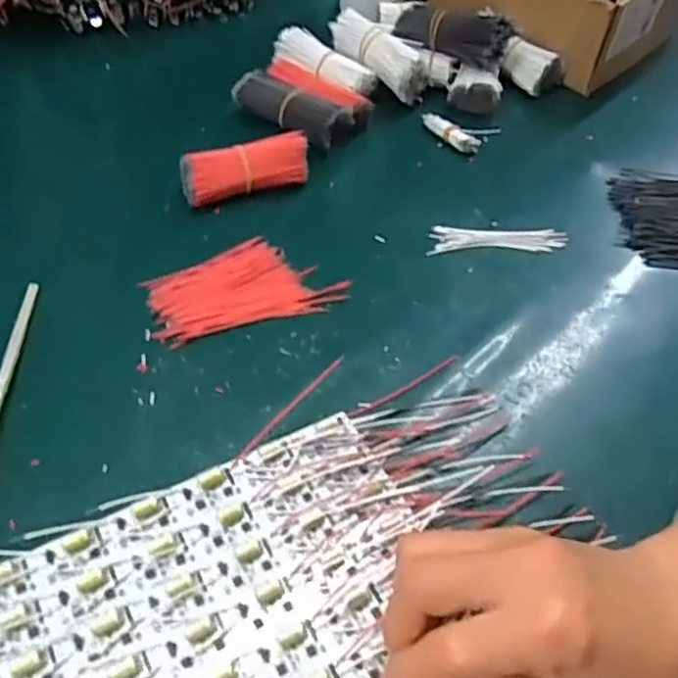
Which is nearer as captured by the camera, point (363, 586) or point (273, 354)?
point (363, 586)

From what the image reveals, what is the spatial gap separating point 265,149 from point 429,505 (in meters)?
0.28

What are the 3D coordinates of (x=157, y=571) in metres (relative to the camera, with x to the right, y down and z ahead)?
(-0.086, 0.111, 0.330)

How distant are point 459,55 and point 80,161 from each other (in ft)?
1.05

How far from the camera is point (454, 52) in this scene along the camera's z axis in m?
0.58

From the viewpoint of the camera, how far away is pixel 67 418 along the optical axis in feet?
1.25

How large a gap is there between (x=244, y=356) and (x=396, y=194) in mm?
187

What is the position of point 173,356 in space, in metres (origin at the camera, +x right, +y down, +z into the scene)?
(-0.098, 0.010, 0.412)

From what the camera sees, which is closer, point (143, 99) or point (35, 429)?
point (35, 429)

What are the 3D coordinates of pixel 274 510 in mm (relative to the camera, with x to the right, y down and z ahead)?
(-33, 88, 355)

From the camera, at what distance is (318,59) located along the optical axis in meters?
0.58

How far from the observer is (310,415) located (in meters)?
0.39

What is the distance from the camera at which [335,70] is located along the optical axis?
57.1cm

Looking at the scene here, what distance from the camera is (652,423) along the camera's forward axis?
0.41m

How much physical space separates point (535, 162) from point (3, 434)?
0.43 meters

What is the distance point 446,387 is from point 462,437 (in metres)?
0.04

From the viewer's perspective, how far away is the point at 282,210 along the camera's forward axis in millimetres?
499

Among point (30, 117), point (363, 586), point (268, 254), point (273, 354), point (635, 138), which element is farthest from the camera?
point (635, 138)

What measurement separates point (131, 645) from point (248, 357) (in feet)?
0.55

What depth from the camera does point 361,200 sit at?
0.52 metres

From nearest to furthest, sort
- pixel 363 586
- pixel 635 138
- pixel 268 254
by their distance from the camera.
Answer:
pixel 363 586
pixel 268 254
pixel 635 138

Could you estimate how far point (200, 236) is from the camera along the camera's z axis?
47.6 cm

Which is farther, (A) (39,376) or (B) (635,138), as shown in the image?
(B) (635,138)
